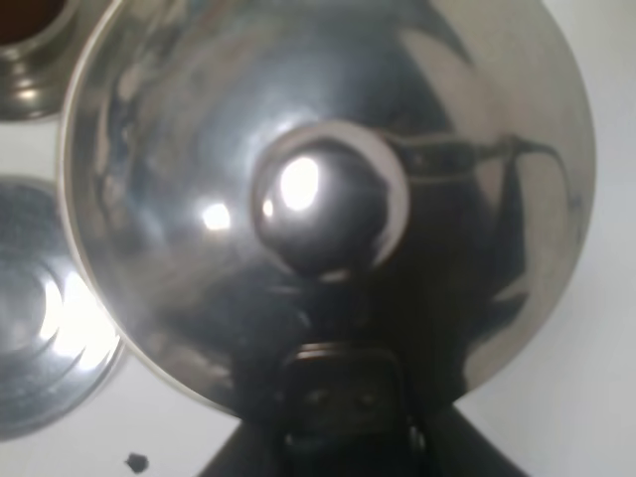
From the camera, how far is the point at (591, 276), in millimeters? ~330 millimetres
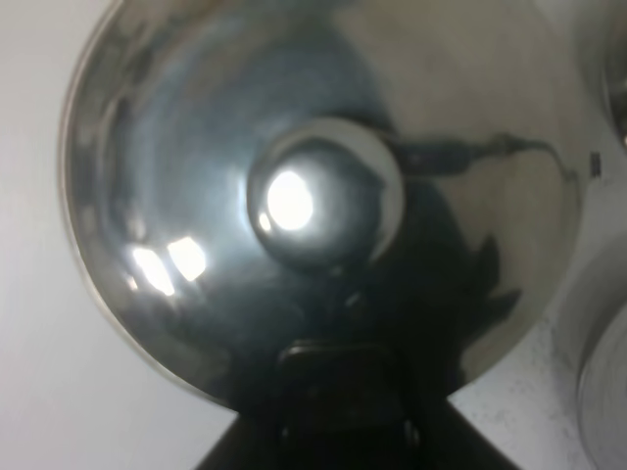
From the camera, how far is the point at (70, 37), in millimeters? ~172 millimetres
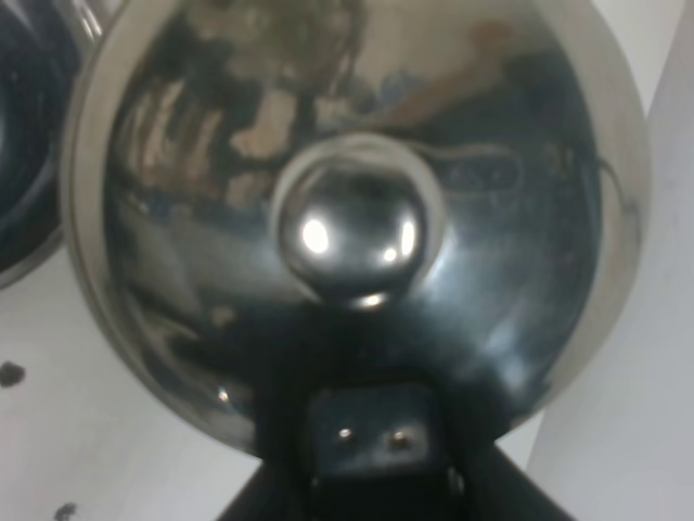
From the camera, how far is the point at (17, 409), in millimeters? ~193 millimetres
